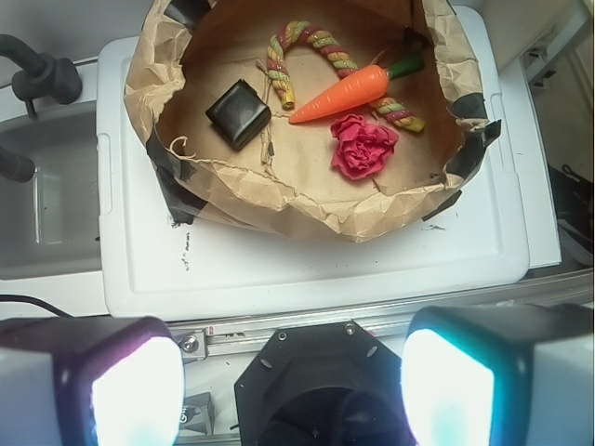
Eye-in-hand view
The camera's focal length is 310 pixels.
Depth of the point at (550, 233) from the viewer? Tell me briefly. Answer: About 28.2 centimetres.
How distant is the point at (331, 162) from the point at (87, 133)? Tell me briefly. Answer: I'd say 25.3 centimetres.
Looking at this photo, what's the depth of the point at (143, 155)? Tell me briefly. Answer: It's roughly 30.0 centimetres from the lens.
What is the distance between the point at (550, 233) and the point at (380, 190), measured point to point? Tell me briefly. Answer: The distance is about 17.8 centimetres.
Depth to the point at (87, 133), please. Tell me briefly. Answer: Depth: 30.8 centimetres.
